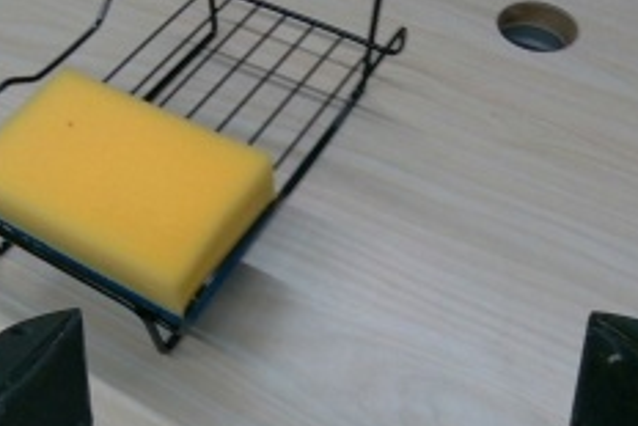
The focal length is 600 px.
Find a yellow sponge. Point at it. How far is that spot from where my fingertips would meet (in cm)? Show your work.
Where the fingertips would meet: pixel (324, 336), depth ≈ 11.2 cm
Yellow sponge: pixel (133, 188), depth ≈ 23.1 cm
Ahead = object depth − fingertip depth = 23.1 − 11.2 = 11.9 cm
Right of the fingertips ≈ -6.4 cm
Down from the fingertips ≈ -5.0 cm
Straight-line distance = √(ahead² + right² + down²) = √(11.9² + (-6.4)² + (-5.0)²) = 14.4 cm
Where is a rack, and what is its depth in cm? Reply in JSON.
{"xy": [251, 67], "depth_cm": 35.8}
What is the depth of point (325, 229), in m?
0.298
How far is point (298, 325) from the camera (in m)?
0.272
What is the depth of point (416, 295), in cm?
27.8
